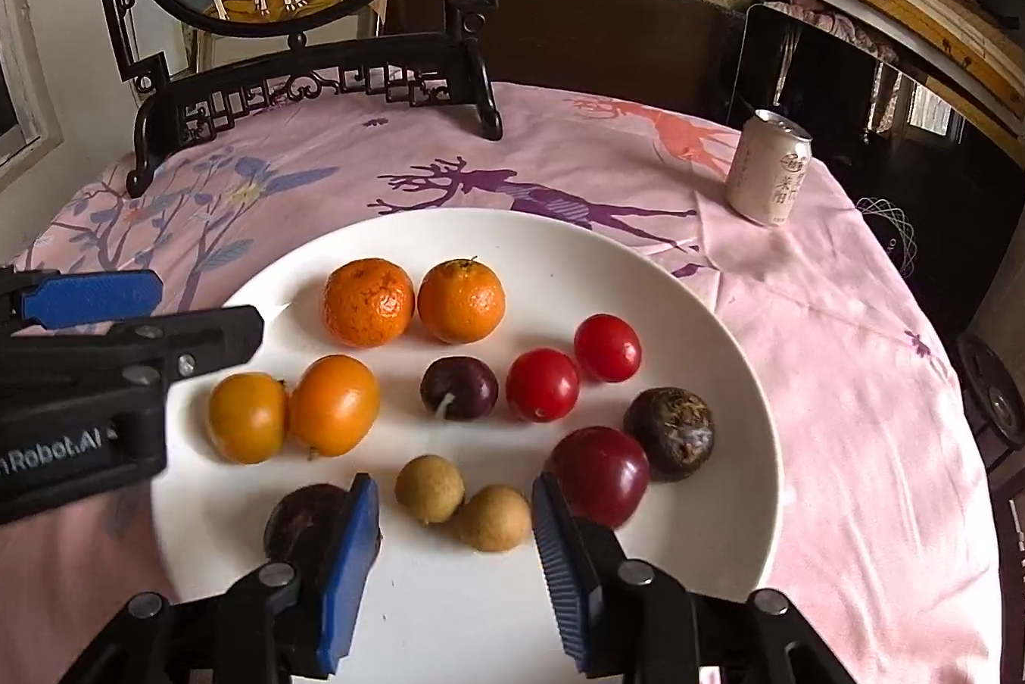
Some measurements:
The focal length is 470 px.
Could you tell me the width of the small tan fruit seen at [428, 487]? 2.4 centimeters
How far does the small tan fruit seen at [428, 487] sit from the drink can seen at [774, 151]? 35.5 centimeters
What's the distance to the small tan fruit seen at [428, 487] from the camera position? 15.6 centimeters
What's the range from the camera to the drink can? 27.6 centimeters
